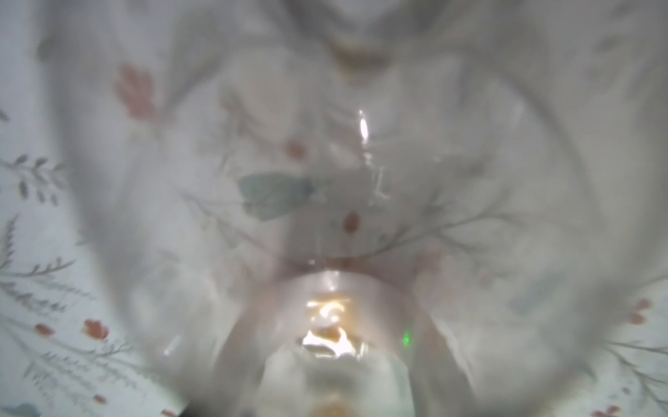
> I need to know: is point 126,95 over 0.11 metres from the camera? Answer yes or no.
no
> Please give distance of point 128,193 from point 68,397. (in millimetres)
~130 millimetres
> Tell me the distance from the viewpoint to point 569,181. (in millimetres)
~78 millimetres
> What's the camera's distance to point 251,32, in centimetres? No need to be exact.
~7 centimetres
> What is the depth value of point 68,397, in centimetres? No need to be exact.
~13 centimetres
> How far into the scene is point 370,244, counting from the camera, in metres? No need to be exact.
~0.09 metres
